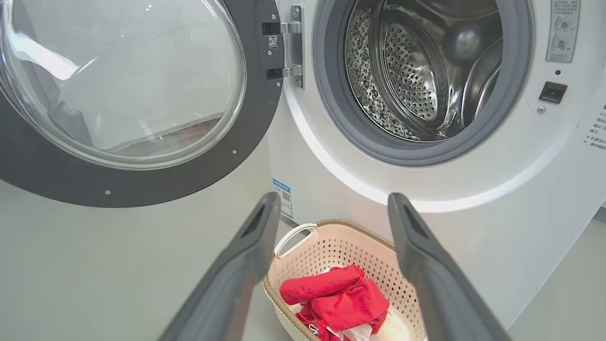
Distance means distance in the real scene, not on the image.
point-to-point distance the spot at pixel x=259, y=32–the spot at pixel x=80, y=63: 24.7 centimeters
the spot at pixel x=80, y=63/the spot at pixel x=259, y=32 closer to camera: the spot at pixel x=80, y=63
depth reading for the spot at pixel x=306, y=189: 62.3 centimeters
